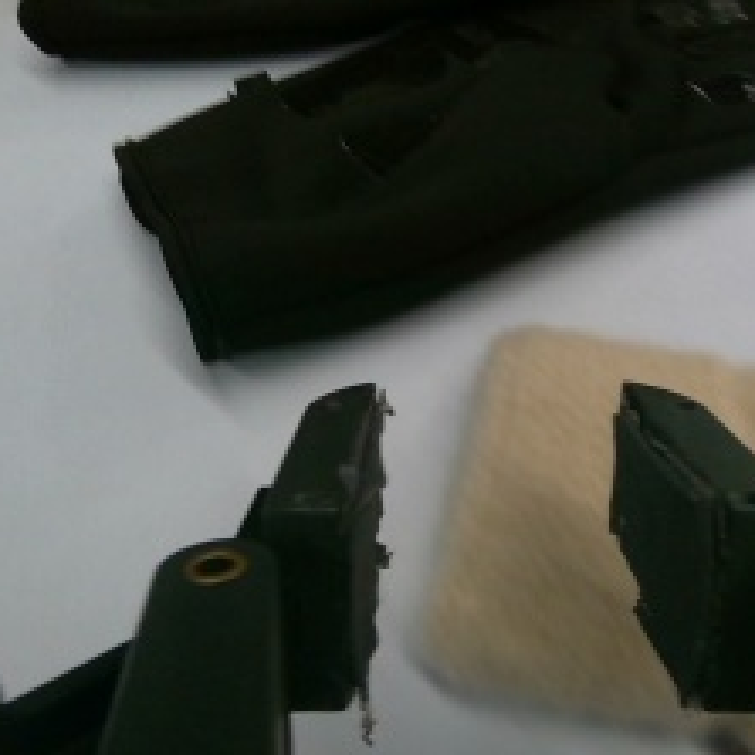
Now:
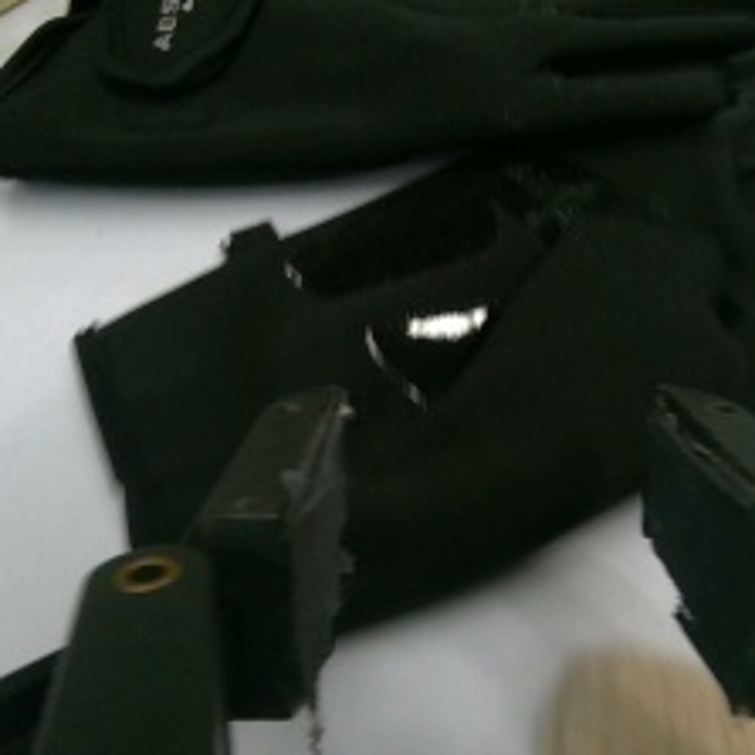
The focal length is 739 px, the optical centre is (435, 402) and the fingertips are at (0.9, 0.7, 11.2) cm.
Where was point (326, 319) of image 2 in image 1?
[310, 131]
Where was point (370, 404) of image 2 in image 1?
[344, 182]
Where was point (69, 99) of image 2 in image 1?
out of view
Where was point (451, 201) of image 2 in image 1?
[411, 50]
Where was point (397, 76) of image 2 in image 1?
out of view
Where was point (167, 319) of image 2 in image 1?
[190, 133]
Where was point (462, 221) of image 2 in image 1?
[419, 64]
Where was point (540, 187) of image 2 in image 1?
[482, 38]
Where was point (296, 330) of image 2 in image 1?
[288, 138]
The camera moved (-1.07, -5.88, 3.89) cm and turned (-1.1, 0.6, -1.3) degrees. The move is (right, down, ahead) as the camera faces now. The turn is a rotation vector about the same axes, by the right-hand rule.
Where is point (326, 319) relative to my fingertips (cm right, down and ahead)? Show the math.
Match in image 1: (310, 131)
Lens distortion: small
Corrected for the turn = (310, 131) rotated by (1.1, -0.6, 1.3) degrees = (307, 111)
Parallax in y = 111 - 319 = -208 px
Pixels from centre = 111 - 402 = -291 px
Depth = (focal length * move down - pixels from centre * move ahead) / parallax = (739 * (-5.88) - (-291) * 3.89) / (-208) = (-4345.32 - (-1131.99)) / (-208) = -3213.33 / (-208) = 15.4 cm
Right of the camera = (x - centre x) * depth / focal length = (326 - 435) * 15.4 / 739 = -2.3 cm
Down from the camera = (y - centre y) * depth / focal length = (319 - 402) * 15.4 / 739 = -1.7 cm
From the fingertips = (right, down, depth) - fingertips = (-2.3, -1.7, 15.4) - (0.9, 0.7, 11.2) = (-3.2, -2.4, 4.2) cm
Is that point where the fingertips would close? no
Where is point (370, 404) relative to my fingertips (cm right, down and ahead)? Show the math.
Match in image 1: (344, 182)
Lens distortion: small
Corrected for the turn = (344, 182) rotated by (1.1, -0.6, 1.3) degrees = (341, 164)
Parallax in y = 164 - 404 = -240 px
Pixels from centre = 164 - 402 = -238 px
Depth = (focal length * move down - pixels from centre * move ahead) / parallax = (739 * (-5.88) - (-238) * 3.89) / (-240) = (-4345.32 - (-925.82)) / (-240) = -3419.5 / (-240) = 14.2 cm
Right of the camera = (x - centre x) * depth / focal length = (370 - 435) * 14.2 / 739 = -1.2 cm
Down from the camera = (y - centre y) * depth / focal length = (404 - 402) * 14.2 / 739 = 0.0 cm
From the fingertips = (right, down, depth) - fingertips = (-1.2, 0.0, 14.2) - (0.9, 0.7, 11.2) = (-2.1, -0.7, 3.0) cm
Is that point where the fingertips would close? no
